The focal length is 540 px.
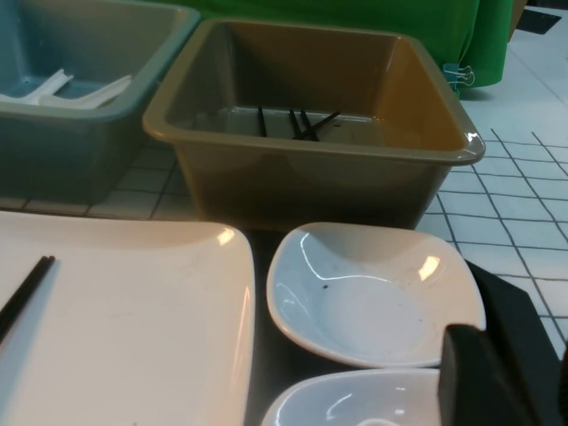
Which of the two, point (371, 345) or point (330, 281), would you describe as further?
point (330, 281)

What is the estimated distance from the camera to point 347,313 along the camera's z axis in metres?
0.345

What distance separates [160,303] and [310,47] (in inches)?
14.30

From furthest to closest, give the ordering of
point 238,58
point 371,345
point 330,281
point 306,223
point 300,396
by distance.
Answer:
point 238,58 → point 306,223 → point 330,281 → point 371,345 → point 300,396

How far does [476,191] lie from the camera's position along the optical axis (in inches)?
19.68

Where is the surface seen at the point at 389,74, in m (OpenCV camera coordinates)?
(0.119, -0.155, 0.599)

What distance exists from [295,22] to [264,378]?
18.35 inches

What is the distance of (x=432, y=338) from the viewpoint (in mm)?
319

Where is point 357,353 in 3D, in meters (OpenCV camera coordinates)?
(0.043, 0.083, 0.312)

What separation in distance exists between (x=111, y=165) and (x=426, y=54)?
325 millimetres

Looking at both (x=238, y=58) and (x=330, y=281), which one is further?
(x=238, y=58)

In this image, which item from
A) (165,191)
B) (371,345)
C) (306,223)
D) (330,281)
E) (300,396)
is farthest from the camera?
(165,191)

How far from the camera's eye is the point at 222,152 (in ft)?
1.176

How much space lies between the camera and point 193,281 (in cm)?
36.3

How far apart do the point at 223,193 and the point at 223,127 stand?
0.625ft

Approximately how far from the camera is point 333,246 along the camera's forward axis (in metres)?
0.376

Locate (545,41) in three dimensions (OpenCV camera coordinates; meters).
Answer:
(0.505, -0.331, 1.010)

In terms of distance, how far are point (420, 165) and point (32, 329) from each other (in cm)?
25.8

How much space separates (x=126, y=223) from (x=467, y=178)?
321 millimetres

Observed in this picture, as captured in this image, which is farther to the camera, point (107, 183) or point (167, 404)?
point (107, 183)

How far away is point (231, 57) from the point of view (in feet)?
1.943

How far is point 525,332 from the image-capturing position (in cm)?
31.5

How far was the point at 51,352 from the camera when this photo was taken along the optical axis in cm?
31.0
